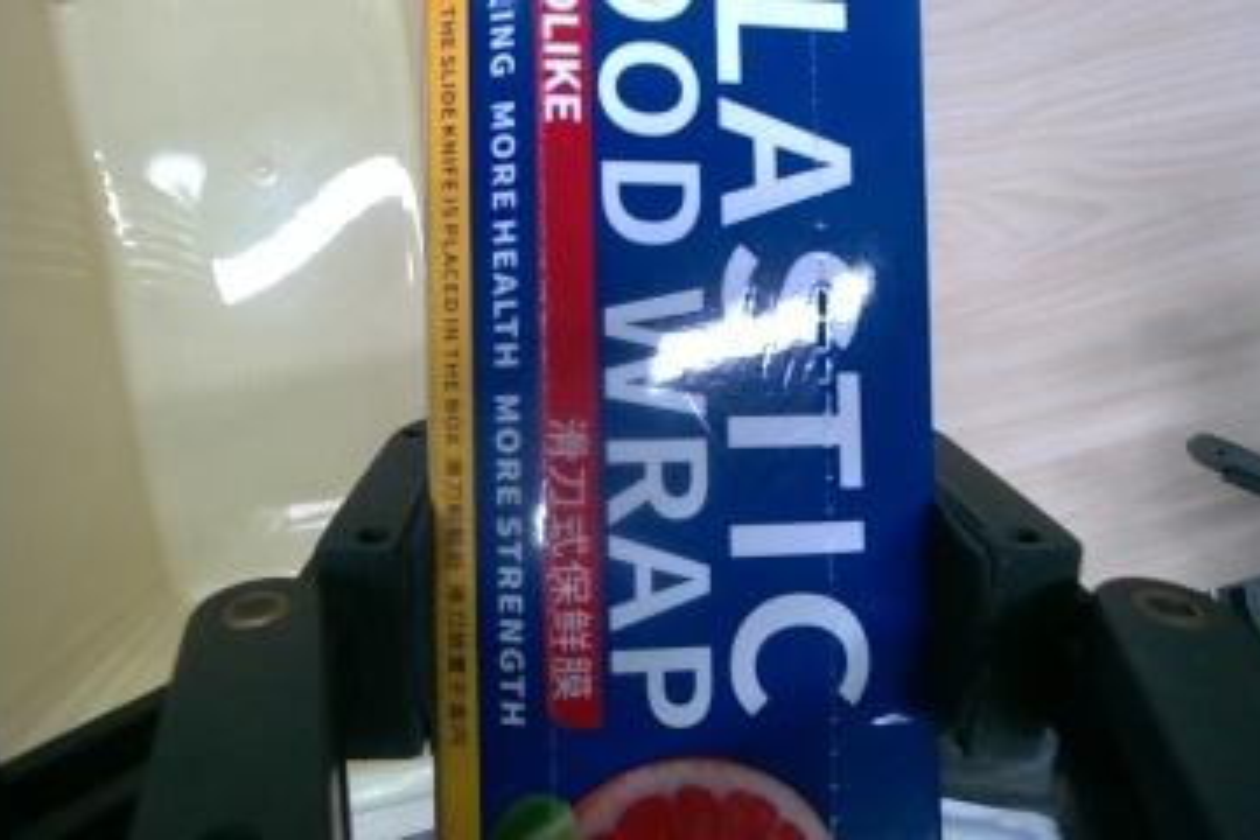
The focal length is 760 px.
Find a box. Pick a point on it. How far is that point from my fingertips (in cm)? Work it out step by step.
Where the fingertips would meet: pixel (650, 470), depth ≈ 11.4 cm
Box: pixel (684, 474), depth ≈ 8.0 cm
Forward = object depth - fingertip depth = 8.0 - 11.4 = -3.4 cm
Right of the fingertips ≈ 0.1 cm
Down from the fingertips ≈ -0.2 cm
Distance = √(forward² + right² + down²) = √((-3.4)² + 0.1² + (-0.2)²) = 3.4 cm
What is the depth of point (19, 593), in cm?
22.9
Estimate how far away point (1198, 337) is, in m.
0.434
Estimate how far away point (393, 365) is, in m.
0.347
